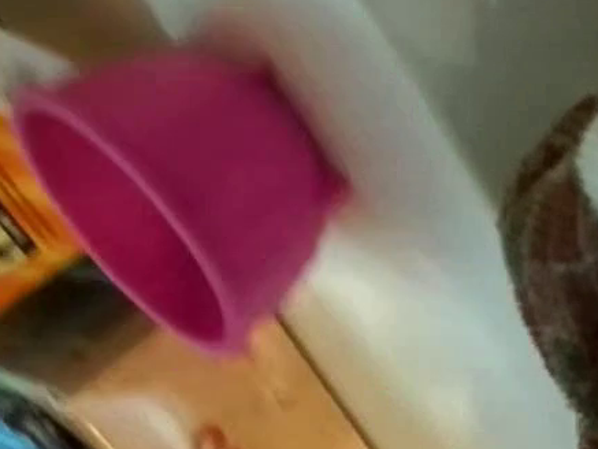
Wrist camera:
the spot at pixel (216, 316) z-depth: 20.0 centimeters
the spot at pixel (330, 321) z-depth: 24.2 centimeters
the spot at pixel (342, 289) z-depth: 22.4 centimeters
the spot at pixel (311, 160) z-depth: 18.7 centimeters
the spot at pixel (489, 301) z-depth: 17.6 centimeters
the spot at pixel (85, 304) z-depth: 28.7 centimeters
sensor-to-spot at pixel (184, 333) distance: 20.1 centimeters
